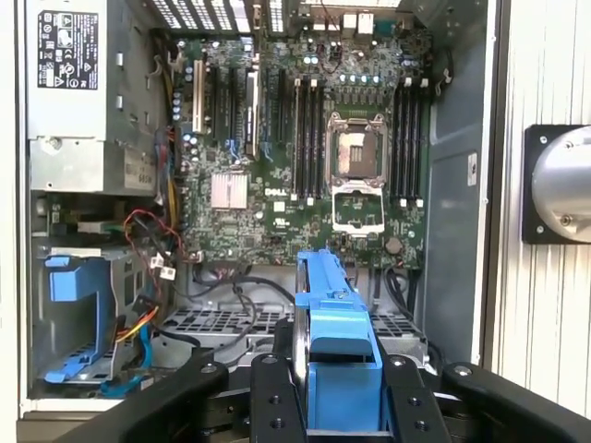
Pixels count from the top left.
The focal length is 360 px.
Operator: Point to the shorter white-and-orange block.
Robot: I can't spot any shorter white-and-orange block.
Operator: How far does the spot at <123, 16> lie from the point of view of this shot (centimetres)? Answer in a sentence.
Robot: The depth is 33.0 centimeters.
Operator: Compute the norm of the vector from the spot at <60, 376> to the green motherboard at <305, 176>. Answer in centimetres. Answer in a sentence.
Robot: My estimate is 32.4 centimeters.
